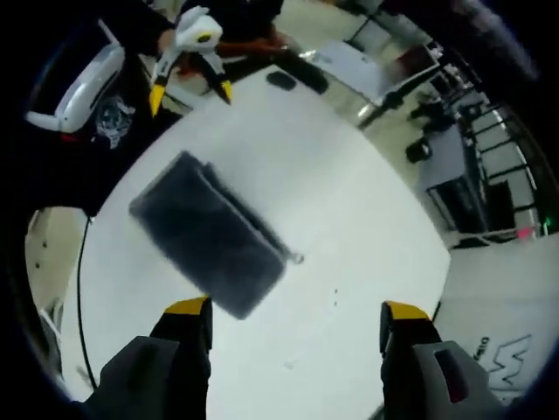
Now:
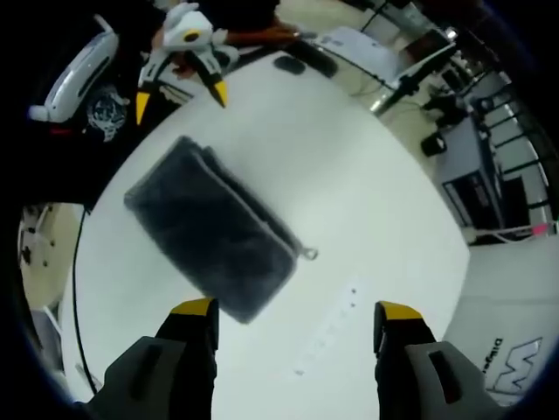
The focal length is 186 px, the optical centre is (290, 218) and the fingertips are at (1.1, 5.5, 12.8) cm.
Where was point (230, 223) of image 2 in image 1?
[226, 232]
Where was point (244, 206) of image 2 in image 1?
[239, 216]
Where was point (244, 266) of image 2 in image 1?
[239, 269]
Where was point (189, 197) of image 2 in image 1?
[191, 208]
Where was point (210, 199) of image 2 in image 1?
[209, 210]
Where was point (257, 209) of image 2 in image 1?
[251, 218]
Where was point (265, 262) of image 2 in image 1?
[258, 266]
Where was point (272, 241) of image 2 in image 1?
[263, 247]
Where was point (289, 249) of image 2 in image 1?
[278, 254]
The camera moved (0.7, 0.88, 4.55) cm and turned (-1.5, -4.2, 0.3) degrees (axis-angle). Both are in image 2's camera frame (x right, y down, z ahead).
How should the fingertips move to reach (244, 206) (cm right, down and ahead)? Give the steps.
In image 1: (239, 216)
Lens distortion: small
Corrected for the turn = (239, 216) rotated by (1.5, 4.2, -0.3) degrees = (253, 211)
Parallax in x = 253 - 244 = 9 px, too small to triangulate
Depth by eye ≈ 30.7 cm
Right of the camera ≈ -7.9 cm
Down from the camera ≈ -2.1 cm
From the fingertips = (right, down, depth) - fingertips = (-7.9, -2.1, 30.7) - (1.1, 5.5, 12.8) = (-9.0, -7.6, 17.9) cm
Is that point where the fingertips would close? no
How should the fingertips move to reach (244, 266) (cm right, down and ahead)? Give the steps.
In image 1: (239, 269)
Lens distortion: too large to triangulate
Depth by eye ≈ 29.2 cm
Right of the camera ≈ -7.7 cm
Down from the camera ≈ 7.8 cm
From the fingertips = (right, down, depth) - fingertips = (-7.7, 7.8, 29.2) - (1.1, 5.5, 12.8) = (-8.8, 2.3, 16.4) cm
Is that point where the fingertips would close? no
